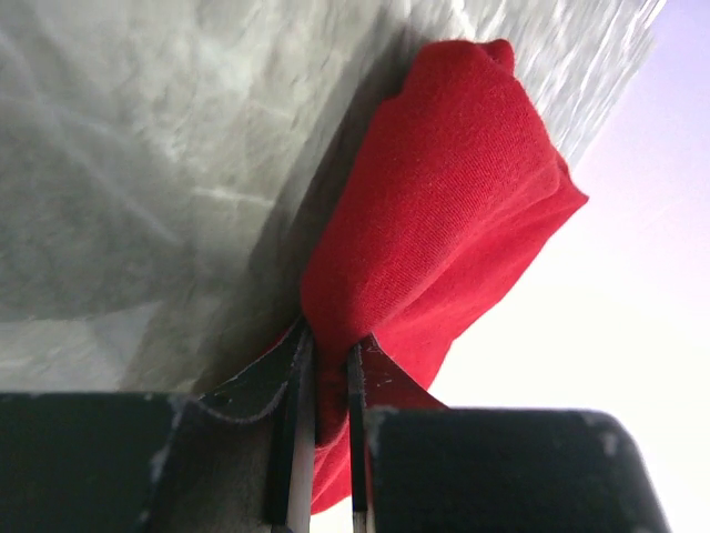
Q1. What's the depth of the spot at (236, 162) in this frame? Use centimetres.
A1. 10.3 centimetres

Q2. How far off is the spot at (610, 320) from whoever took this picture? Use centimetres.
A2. 37.4 centimetres

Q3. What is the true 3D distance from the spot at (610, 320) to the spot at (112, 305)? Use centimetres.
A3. 39.2 centimetres

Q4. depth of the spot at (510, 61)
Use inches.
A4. 5.4 inches

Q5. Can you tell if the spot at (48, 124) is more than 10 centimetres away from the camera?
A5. no

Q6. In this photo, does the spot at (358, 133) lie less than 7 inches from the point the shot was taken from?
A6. yes

